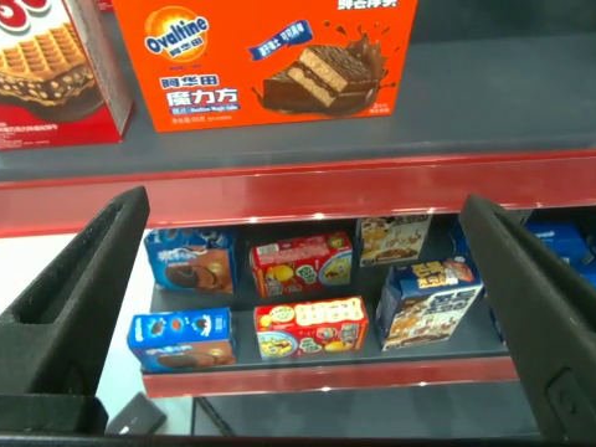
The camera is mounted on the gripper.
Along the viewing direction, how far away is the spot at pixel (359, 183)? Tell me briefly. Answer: Looks like 259 mm.
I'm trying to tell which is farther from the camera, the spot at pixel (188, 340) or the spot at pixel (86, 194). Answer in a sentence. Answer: The spot at pixel (188, 340) is the farther one.
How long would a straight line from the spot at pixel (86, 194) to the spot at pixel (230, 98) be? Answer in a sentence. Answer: I get 107 mm.
